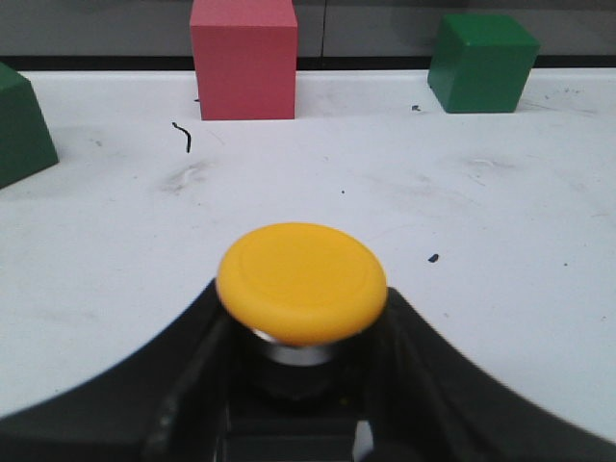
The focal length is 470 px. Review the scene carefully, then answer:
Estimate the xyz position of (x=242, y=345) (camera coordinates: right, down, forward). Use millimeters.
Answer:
(-14, 28, 99)

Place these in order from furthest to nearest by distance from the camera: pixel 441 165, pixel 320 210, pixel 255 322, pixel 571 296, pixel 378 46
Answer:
pixel 378 46, pixel 441 165, pixel 320 210, pixel 571 296, pixel 255 322

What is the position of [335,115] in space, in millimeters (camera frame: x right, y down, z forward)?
(18, -61, 310)

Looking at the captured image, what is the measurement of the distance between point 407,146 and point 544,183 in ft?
0.26

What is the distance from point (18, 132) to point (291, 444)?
20.5cm

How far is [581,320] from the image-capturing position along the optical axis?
19.3cm

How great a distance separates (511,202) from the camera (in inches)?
9.87

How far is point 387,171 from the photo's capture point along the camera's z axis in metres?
0.27

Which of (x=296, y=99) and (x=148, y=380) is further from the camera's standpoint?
(x=296, y=99)

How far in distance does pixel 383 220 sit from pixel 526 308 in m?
0.07

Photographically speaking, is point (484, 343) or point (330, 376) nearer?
point (330, 376)

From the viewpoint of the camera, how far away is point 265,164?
0.27 meters

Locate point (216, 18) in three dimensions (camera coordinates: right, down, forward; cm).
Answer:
(-5.1, -10.6, 26.4)

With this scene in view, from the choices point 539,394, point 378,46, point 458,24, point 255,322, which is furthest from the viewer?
point 378,46

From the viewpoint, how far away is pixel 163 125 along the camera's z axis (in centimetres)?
29.0

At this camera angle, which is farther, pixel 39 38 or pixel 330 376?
pixel 39 38

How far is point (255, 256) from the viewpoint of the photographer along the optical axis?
0.11 metres

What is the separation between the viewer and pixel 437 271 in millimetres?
210

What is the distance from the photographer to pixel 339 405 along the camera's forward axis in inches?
4.27

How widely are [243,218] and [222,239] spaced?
0.057ft

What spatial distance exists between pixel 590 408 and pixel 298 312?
0.13m

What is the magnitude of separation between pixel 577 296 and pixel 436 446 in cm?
16.3

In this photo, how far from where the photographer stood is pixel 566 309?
0.648 feet
